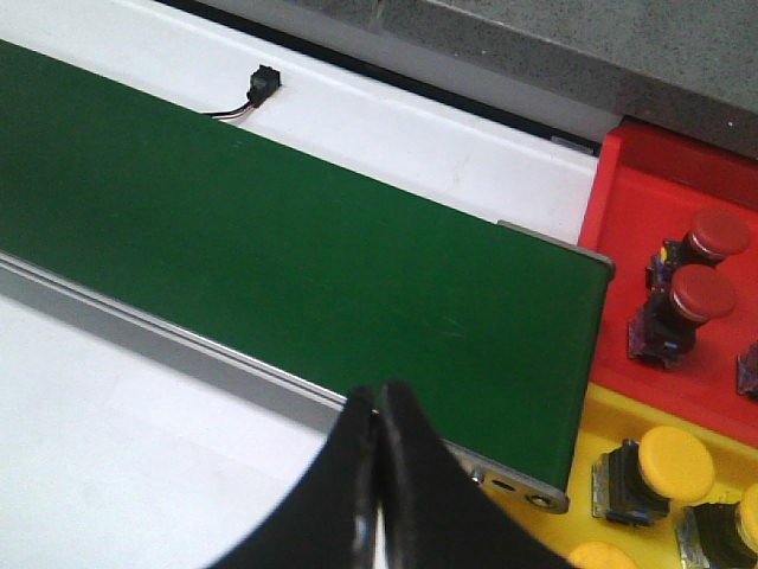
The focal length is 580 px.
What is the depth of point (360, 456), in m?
0.087
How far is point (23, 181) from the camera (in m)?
0.366
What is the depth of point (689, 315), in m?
0.356
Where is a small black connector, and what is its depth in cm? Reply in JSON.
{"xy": [267, 80], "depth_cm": 51.5}
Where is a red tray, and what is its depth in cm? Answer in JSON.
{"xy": [656, 177], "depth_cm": 50.6}
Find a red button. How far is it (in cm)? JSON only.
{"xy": [704, 295], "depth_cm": 35.3}
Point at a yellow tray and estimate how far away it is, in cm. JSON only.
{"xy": [614, 417], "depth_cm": 36.6}
